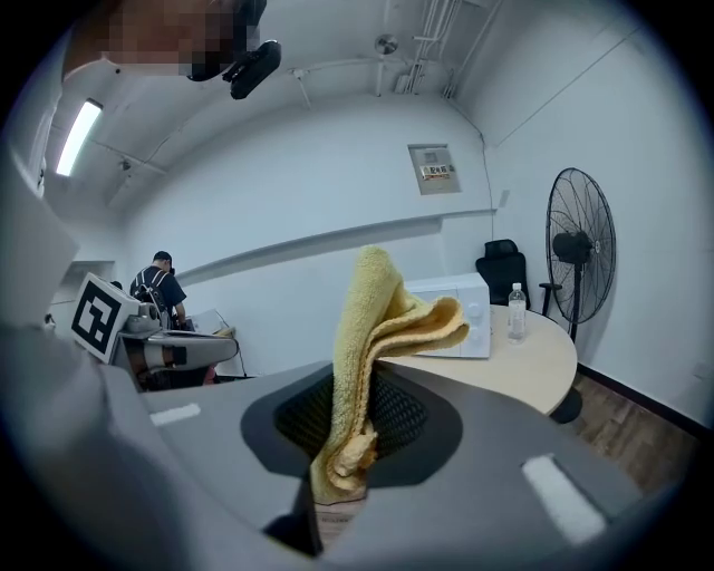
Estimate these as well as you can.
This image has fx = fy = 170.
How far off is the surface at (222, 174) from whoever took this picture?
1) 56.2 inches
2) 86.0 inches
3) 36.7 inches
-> 1
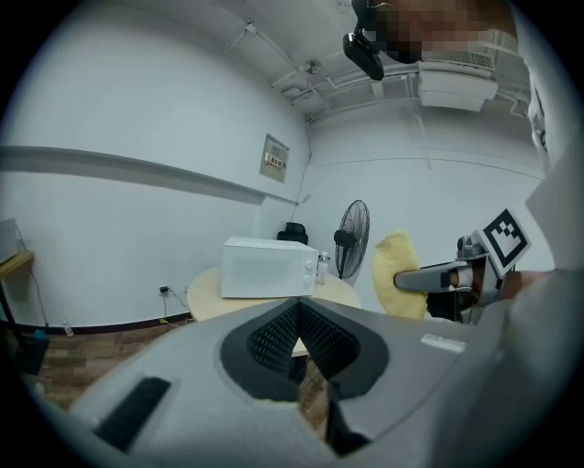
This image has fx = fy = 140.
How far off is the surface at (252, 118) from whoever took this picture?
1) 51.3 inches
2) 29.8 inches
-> 1
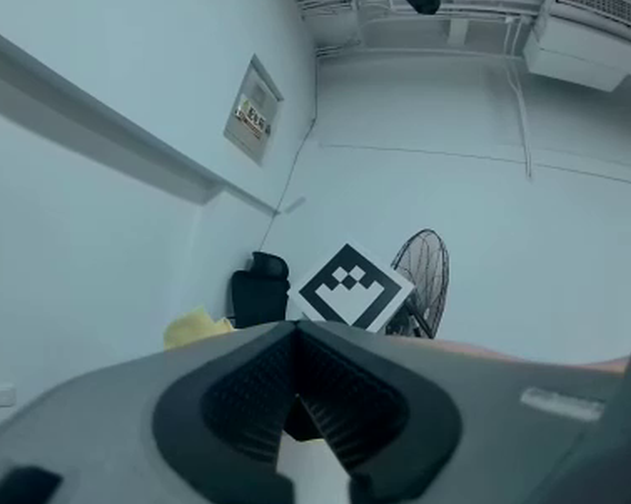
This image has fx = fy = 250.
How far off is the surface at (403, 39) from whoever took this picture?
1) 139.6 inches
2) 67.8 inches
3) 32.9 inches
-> 2
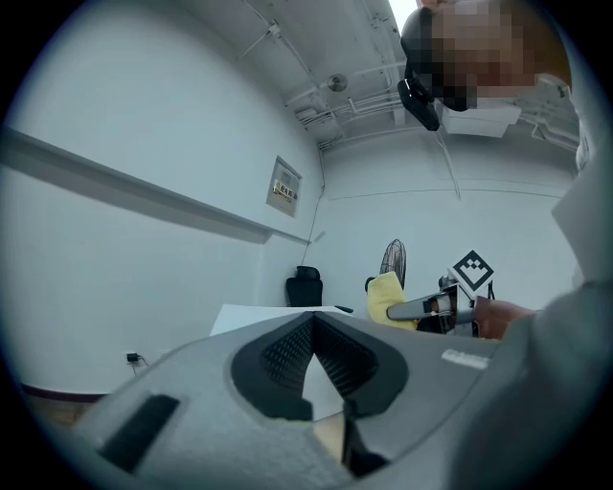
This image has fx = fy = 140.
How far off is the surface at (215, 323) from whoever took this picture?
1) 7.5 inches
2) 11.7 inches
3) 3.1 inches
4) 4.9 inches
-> 2
